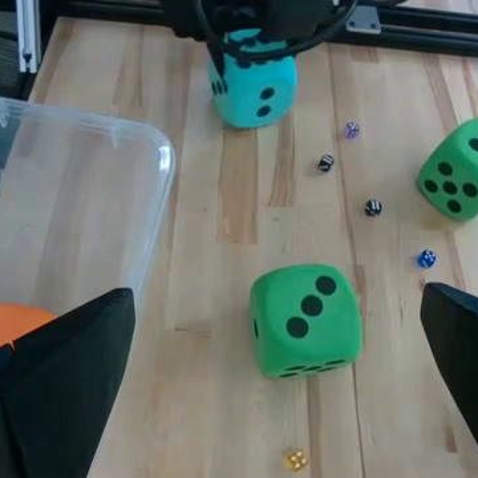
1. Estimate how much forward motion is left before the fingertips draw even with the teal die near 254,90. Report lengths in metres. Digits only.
0.396
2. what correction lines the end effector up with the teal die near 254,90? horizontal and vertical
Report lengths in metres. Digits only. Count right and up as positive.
-0.004, 0.038
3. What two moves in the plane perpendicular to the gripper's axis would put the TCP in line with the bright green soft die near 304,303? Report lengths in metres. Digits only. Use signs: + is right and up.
0.034, -0.113
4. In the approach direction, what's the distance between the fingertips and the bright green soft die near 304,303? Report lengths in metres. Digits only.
0.204
